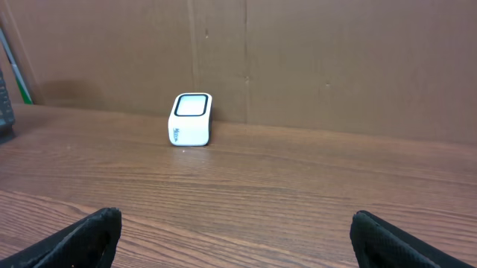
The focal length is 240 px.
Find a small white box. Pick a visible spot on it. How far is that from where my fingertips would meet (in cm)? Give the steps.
Where the fingertips would meet: at (235, 221), depth ≈ 9.5 cm
Small white box: at (191, 112), depth ≈ 54.7 cm
Forward = object depth - fingertip depth = 54.7 - 9.5 = 45.2 cm
Right of the fingertips ≈ -10.2 cm
Down from the fingertips ≈ -8.1 cm
Straight-line distance = √(forward² + right² + down²) = √(45.2² + (-10.2)² + (-8.1)²) = 47.0 cm
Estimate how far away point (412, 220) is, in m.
0.334
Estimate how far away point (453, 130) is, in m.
0.529
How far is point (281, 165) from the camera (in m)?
0.468
